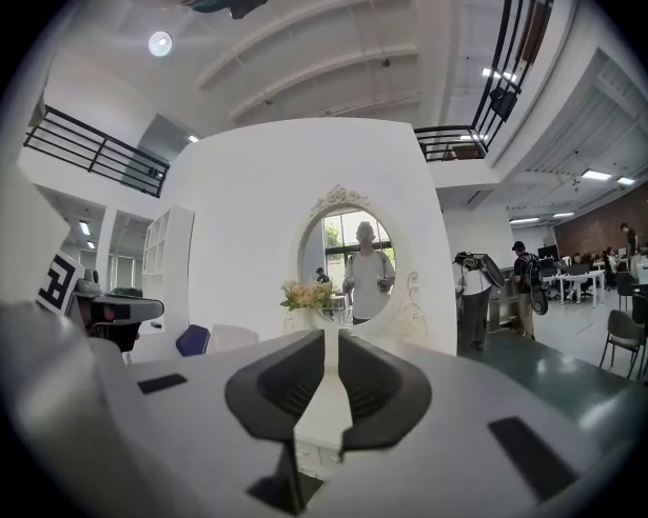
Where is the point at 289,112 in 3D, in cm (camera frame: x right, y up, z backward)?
(-102.6, 412.7, -346.0)

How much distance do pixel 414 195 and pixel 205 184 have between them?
1.853m

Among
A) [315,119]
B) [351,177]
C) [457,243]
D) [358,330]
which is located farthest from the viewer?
[457,243]

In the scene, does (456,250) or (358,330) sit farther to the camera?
(456,250)

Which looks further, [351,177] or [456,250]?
[456,250]

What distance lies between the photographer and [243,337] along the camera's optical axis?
2.946ft

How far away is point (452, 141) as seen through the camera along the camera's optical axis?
1947 mm

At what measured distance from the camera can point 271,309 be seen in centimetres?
84.2

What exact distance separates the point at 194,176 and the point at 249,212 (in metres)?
1.359

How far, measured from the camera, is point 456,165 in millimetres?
1762

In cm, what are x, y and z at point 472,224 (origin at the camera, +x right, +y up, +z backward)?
(329.1, 74.1, -268.3)

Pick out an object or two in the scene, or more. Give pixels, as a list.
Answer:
- mirror [358,262]

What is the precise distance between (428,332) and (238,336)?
1.062m

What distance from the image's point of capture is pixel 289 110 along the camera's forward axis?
11.301ft

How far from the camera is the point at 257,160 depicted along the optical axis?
1067 millimetres

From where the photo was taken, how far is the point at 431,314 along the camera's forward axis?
1.859 feet

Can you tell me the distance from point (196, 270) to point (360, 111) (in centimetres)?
552.1

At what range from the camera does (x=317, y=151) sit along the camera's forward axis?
0.866m
